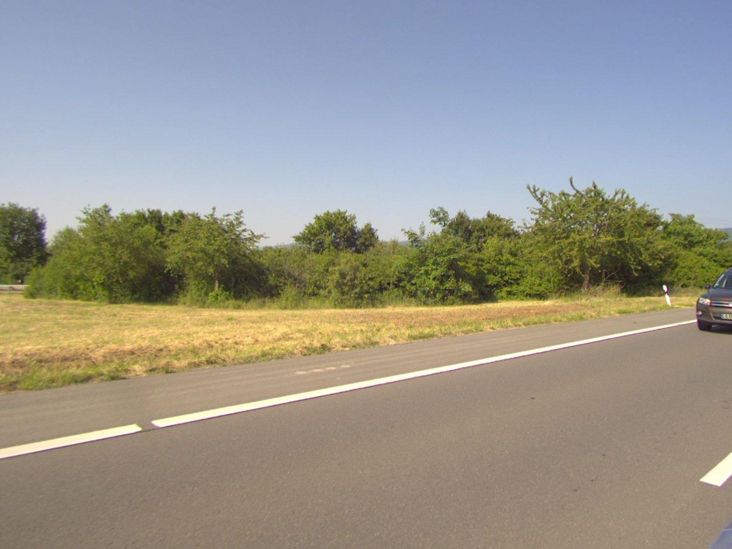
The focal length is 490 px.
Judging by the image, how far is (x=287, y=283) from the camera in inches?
1431

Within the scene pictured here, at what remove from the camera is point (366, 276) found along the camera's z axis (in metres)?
33.4

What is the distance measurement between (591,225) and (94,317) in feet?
104

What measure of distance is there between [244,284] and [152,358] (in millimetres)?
26532

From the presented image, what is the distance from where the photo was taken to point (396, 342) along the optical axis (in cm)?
1058

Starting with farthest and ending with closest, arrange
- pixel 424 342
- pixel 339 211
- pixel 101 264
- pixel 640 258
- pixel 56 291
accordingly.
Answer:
pixel 339 211
pixel 56 291
pixel 640 258
pixel 101 264
pixel 424 342

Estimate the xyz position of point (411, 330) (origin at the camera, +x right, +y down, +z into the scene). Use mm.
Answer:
(1269, 1479, 13555)

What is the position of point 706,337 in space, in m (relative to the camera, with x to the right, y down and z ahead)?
(7.80, 1.39, 11.37)

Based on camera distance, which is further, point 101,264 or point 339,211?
point 339,211

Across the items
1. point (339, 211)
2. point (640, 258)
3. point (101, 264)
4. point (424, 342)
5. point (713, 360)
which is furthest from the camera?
point (339, 211)

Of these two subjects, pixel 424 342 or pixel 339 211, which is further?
pixel 339 211

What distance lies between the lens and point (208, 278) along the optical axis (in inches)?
1408

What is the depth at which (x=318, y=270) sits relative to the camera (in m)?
34.7

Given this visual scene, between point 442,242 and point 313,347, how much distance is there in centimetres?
2696

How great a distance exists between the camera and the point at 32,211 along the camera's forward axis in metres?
63.7

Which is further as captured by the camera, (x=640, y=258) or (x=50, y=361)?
(x=640, y=258)

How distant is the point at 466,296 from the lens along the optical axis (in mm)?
34597

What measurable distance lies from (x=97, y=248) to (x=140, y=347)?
1075 inches

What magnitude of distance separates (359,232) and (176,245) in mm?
28775

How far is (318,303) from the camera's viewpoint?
1313 inches

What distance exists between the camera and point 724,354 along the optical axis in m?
9.06

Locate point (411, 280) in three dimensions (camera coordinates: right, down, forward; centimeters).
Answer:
(337, 43, 3640)

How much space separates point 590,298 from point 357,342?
21.5 meters
